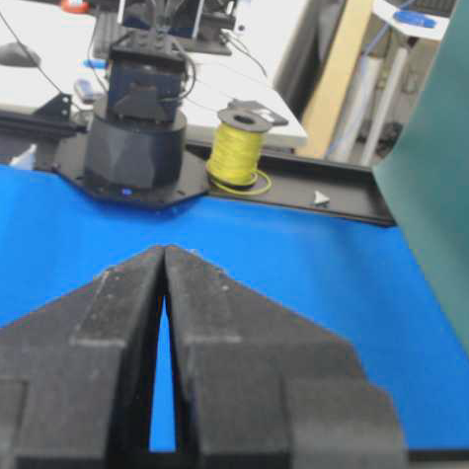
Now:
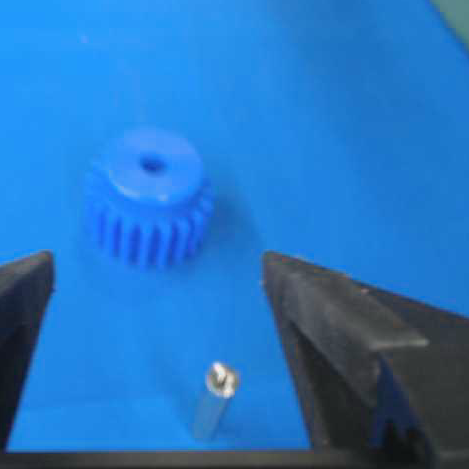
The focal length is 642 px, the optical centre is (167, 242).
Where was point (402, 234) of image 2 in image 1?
out of view
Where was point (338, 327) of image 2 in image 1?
on the gripper
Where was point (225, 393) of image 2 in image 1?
out of view
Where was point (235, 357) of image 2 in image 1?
out of view
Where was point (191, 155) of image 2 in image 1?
hidden
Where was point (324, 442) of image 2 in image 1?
on the gripper
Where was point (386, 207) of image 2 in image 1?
out of view
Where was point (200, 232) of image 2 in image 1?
out of view
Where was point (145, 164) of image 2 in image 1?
hidden
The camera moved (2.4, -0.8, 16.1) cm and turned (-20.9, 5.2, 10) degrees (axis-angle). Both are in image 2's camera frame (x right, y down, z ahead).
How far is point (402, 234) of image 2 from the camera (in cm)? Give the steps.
Same point in image 1: out of view, so can't triangulate
Depth ≈ 34.7 cm
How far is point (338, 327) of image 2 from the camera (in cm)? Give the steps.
Same point in image 1: it moves with the camera, so can't triangulate
Depth ≈ 11.4 cm
